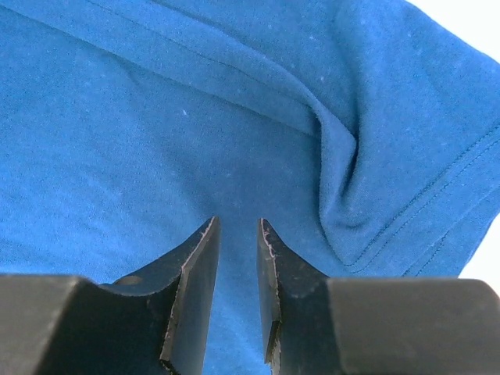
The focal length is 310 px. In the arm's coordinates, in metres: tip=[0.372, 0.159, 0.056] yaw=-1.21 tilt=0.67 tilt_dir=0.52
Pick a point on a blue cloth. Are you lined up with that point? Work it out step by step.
Blue cloth: at (337, 120)
Spot straight below the gripper: (248, 203)
Error right in the image ≈ 0.048 m
Error up in the image ≈ 0.051 m
Image right, in the arm's axes = (cos(yaw), sin(yaw)) = (cos(-1.21), sin(-1.21)) = (0.353, -0.936)
Image up, in the arm's axes = (-sin(yaw), cos(yaw)) = (0.936, 0.353)
Move = error right × image right + error up × image up = 0.048 × (0.353, -0.936) + 0.051 × (0.936, 0.353) = (0.065, -0.027) m
New position = tip + move = (0.372, 0.159) + (0.065, -0.027) = (0.437, 0.132) m
Length of the move = √(0.065² + (-0.027)²) = 0.070 m
Lined up (within 0.02 m)? 0.070 ≥ 0.02, so no
